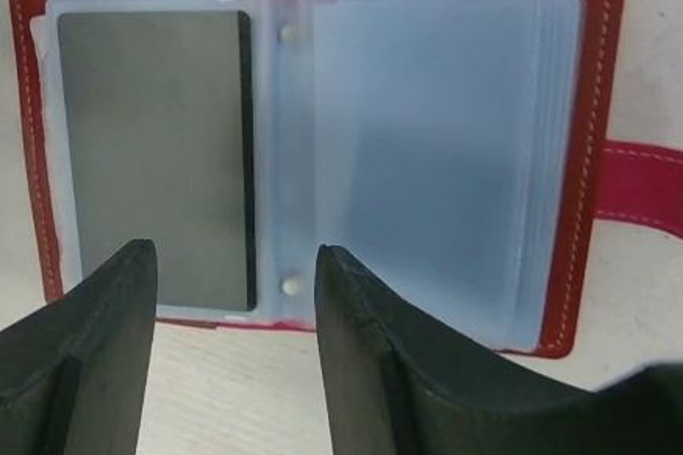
The grey credit card near [157, 64] would vanish from the frame earliest under a pan in which direction, right or left?
[A] left
[B] right
B
If the photo were rotated a quarter turn clockwise, would the grey credit card near [157, 64] end up nearer the bottom or top?
[A] top
[B] bottom
A
